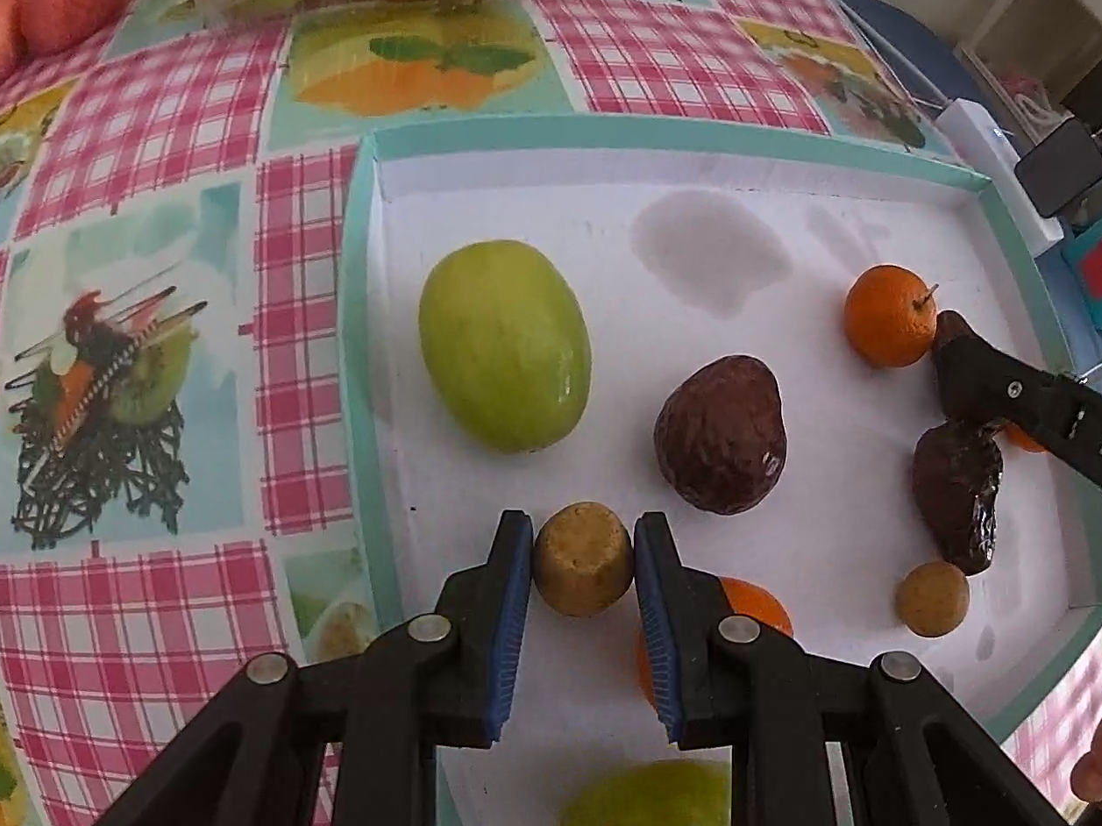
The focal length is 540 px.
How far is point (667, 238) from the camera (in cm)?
17.4
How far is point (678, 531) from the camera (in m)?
0.142
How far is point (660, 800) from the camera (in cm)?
9.2
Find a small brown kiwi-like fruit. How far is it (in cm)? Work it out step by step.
Location: (584, 560)
Endpoints: (558, 512), (606, 608)
Apparent span = √((606 − 558)² + (608 − 512)²) = 107 px
True span ≈ 2.3 cm
Depth = focal length × true span ÷ apparent span = 540 × 2.3 ÷ 107 = 11.6 cm
